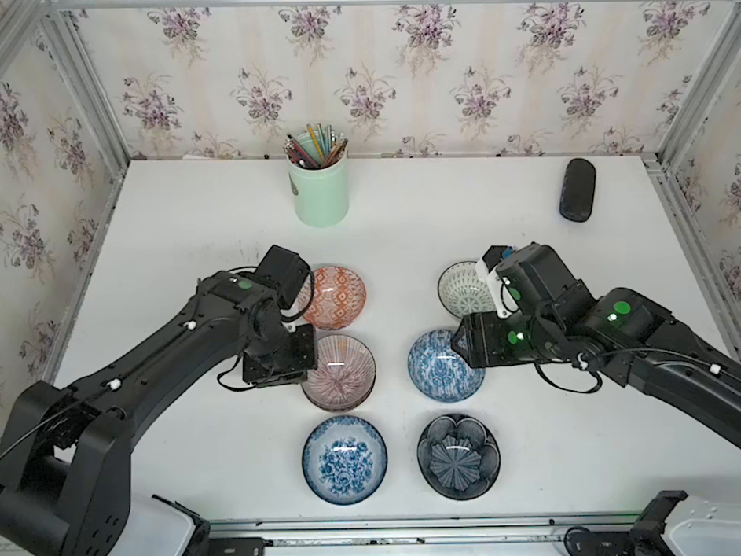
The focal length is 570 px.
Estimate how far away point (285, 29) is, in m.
1.06
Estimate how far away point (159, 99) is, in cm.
116.5
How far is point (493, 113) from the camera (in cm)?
120.6
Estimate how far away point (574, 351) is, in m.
0.55
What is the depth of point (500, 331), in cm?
68.6
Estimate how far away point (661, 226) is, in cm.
112.7
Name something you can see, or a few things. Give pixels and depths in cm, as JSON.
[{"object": "pink striped bowl", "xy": [342, 380], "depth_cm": 89.1}, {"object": "dark navy flower bowl", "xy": [457, 454], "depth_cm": 83.1}, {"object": "colourful straws bundle", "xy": [328, 145], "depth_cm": 106.4}, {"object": "red patterned bowl", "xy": [340, 298], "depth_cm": 99.5}, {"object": "black oblong case", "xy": [577, 185], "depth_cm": 118.3}, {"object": "blue floral shallow bowl", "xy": [345, 458], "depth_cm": 83.2}]
